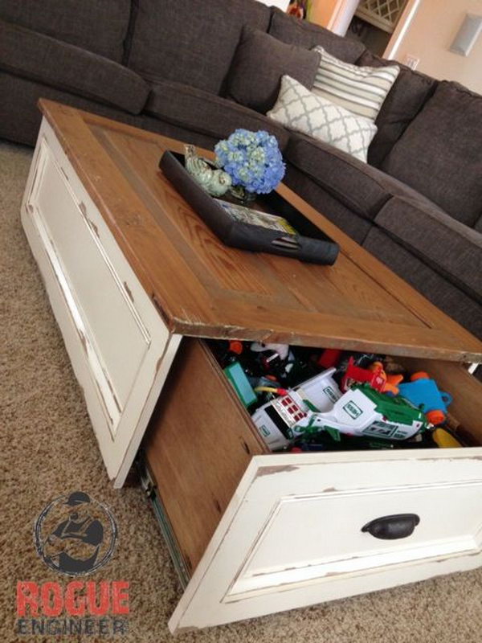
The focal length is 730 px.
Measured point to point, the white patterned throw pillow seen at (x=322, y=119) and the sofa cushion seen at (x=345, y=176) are 0.47 m apart.
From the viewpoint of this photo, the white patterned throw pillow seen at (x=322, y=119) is 3.33 m away.
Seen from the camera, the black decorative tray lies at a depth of 1.71 m.
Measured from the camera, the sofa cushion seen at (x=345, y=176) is 3.00 m away.
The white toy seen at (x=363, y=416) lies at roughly 1.54 m from the camera.
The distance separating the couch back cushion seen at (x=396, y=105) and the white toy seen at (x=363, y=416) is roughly 2.45 m.
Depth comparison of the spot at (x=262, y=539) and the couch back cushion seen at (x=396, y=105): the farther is the couch back cushion seen at (x=396, y=105).
